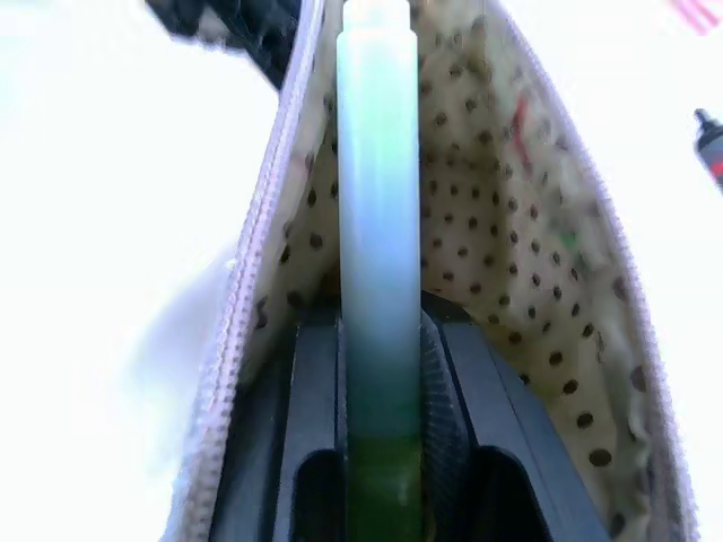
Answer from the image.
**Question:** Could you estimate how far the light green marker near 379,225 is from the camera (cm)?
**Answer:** About 8 cm

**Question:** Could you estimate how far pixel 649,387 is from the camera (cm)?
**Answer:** About 6 cm

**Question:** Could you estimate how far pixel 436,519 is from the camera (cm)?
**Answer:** About 7 cm

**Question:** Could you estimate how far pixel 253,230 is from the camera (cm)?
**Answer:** About 6 cm

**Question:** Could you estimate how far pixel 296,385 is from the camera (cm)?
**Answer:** About 6 cm

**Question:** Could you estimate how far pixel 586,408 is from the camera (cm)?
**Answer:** About 8 cm

